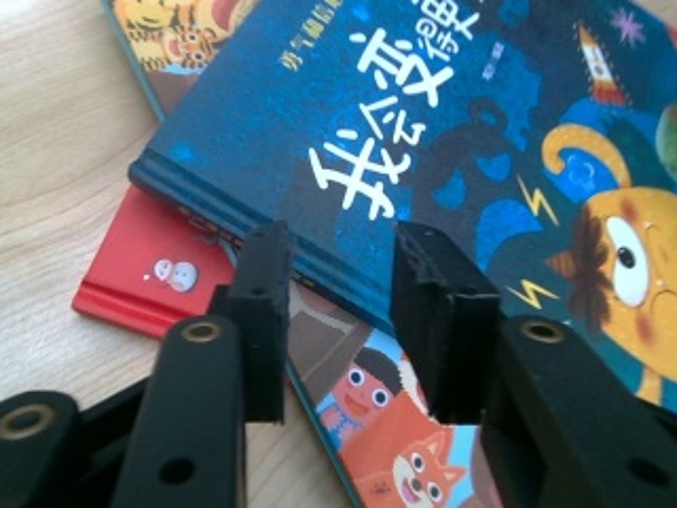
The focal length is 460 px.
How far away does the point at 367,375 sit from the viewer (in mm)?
144

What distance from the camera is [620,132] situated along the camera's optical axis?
8.22 inches

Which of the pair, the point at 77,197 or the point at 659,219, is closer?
the point at 77,197

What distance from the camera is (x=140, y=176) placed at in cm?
13.0

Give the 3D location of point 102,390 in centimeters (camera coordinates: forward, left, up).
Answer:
(13.4, 7.2, -4.2)

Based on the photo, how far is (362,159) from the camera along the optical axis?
0.517 ft

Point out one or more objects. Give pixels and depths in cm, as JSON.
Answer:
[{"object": "red book", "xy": [155, 276], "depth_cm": 14.0}, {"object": "orange cartoon book", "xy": [367, 422], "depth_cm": 13.9}]

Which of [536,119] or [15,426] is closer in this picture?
[15,426]

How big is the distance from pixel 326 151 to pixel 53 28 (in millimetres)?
116

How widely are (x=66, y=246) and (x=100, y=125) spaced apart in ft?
0.155

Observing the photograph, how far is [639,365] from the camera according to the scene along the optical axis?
172 mm

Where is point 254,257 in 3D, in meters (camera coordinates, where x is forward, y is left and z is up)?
(0.087, 0.016, -0.001)

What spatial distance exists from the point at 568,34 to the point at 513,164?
0.084 m

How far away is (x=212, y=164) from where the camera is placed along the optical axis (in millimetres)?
139

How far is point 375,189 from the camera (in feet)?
0.511

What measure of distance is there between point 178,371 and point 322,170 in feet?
0.329

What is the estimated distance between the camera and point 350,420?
5.41 inches

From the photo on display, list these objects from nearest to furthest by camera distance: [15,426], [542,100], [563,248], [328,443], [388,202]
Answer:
1. [15,426]
2. [328,443]
3. [388,202]
4. [563,248]
5. [542,100]
